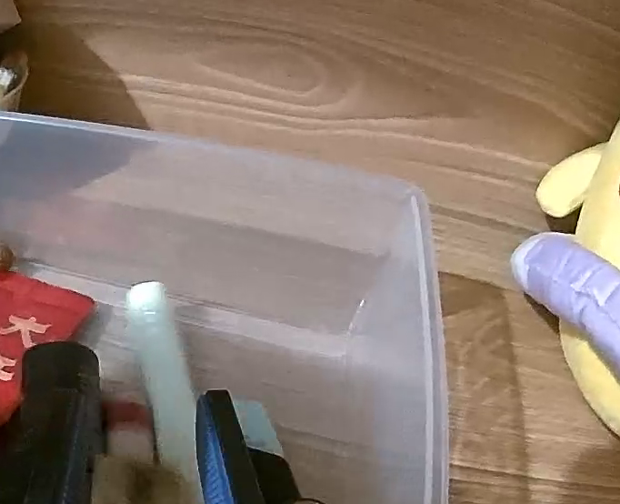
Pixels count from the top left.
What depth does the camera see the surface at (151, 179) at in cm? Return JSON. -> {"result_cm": 19.2}
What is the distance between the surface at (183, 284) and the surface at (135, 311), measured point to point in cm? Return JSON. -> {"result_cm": 2.8}
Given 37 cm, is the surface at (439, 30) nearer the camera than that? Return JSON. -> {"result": true}
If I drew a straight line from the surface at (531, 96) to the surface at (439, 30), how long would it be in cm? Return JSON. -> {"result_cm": 6.0}
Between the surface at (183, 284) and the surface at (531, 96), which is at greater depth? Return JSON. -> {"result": "surface at (531, 96)"}
